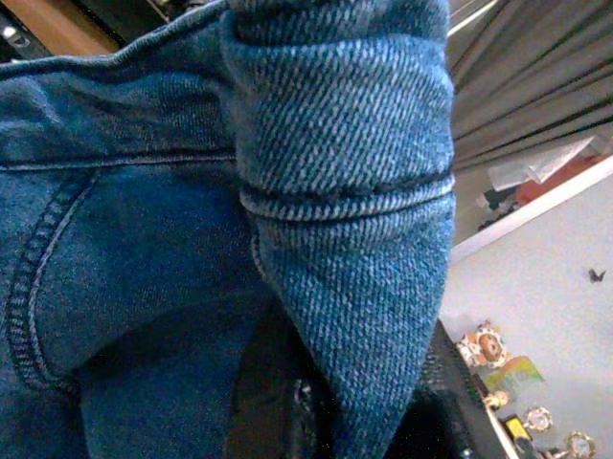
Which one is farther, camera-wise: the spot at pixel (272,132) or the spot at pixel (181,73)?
The spot at pixel (181,73)
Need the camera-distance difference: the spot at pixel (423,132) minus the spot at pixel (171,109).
-3.1 centimetres
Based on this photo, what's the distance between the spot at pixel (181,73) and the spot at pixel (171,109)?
0.9 centimetres
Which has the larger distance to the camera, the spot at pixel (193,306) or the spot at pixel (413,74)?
The spot at pixel (193,306)
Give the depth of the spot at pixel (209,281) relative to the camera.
10.2 centimetres
